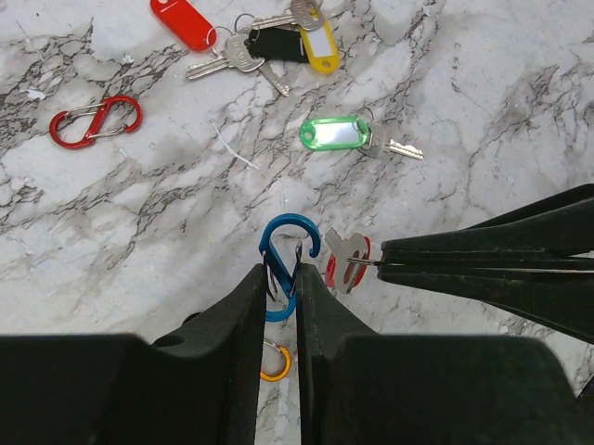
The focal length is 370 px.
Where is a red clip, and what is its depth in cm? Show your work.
Pixel: (99, 113)
Edge pixels: (51, 136), (140, 109)
Size in the image = sqrt((140 - 51)^2 + (136 - 109)^2) = 93 px
Physical size ≈ 5.1 cm
Depth = focal length * physical size / size in the image = 370 * 5.1 / 93 = 20.3 cm
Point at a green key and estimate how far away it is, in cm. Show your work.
Pixel: (347, 132)
Edge pixels: (300, 135), (369, 131)
Size in the image = sqrt((369 - 300)^2 + (135 - 131)^2) = 69 px
Physical size ≈ 5.0 cm
Depth = focal length * physical size / size in the image = 370 * 5.0 / 69 = 26.8 cm
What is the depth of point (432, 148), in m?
0.271
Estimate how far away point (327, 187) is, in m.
0.247
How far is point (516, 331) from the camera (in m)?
0.274
